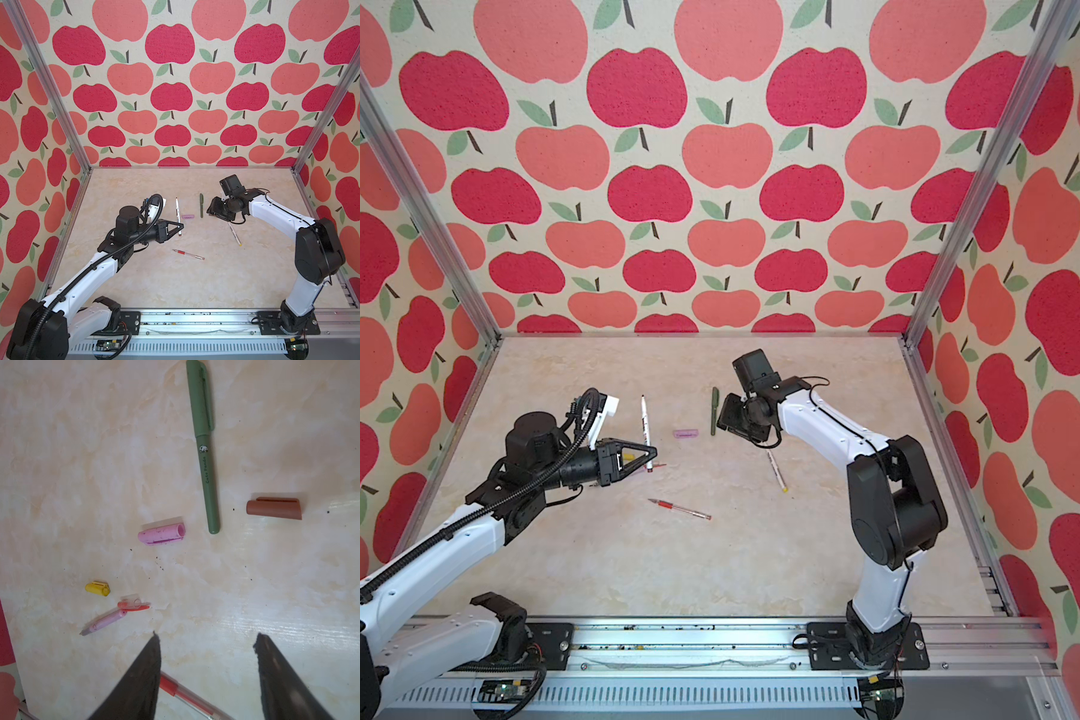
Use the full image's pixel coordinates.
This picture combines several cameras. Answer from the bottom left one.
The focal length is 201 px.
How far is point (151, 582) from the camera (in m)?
0.24
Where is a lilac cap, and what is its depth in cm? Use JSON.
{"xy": [162, 534], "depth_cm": 20.7}
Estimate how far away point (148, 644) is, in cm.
8.4
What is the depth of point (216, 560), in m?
0.20
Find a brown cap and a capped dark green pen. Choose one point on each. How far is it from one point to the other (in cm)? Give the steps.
Brown cap: pixel (275, 508), depth ≈ 15.6 cm
Capped dark green pen: pixel (204, 447), depth ≈ 17.2 cm
Gap across the image ≈ 7.5 cm
Depth gap = 17.2 − 15.6 = 1.6 cm
Straight-line distance = √(gap across the image² + depth gap²) = √(7.5² + 1.6²) = 7.7 cm
